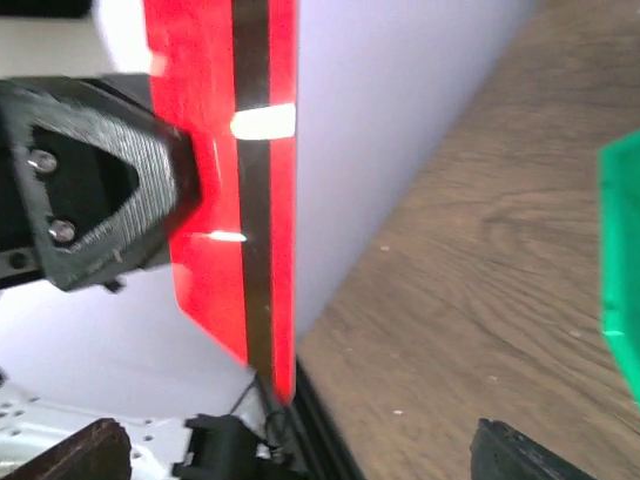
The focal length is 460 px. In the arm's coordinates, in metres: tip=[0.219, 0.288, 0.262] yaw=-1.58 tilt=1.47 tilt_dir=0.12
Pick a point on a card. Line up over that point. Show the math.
Card: pixel (214, 176)
Going straight down, the gripper lands: below the picture
Error right in the picture ≈ 0.024 m
Error up in the picture ≈ 0.035 m
Picture right, in the arm's axes = (cos(yaw), sin(yaw)) = (cos(-1.58), sin(-1.58)) = (-0.009, -1.000)
Picture up, in the arm's axes = (-sin(yaw), cos(yaw)) = (1.000, -0.009)
Move = error right × picture right + error up × picture up = 0.024 × (-0.009, -1.000) + 0.035 × (1.000, -0.009) = (0.035, -0.024) m
Goal = tip + move = (0.219, 0.288) + (0.035, -0.024) = (0.254, 0.264) m
Length of the move = √(0.035² + (-0.024)²) = 0.042 m
Lined up before the move (within 0.02 m)? 0.042 ≥ 0.02, so no
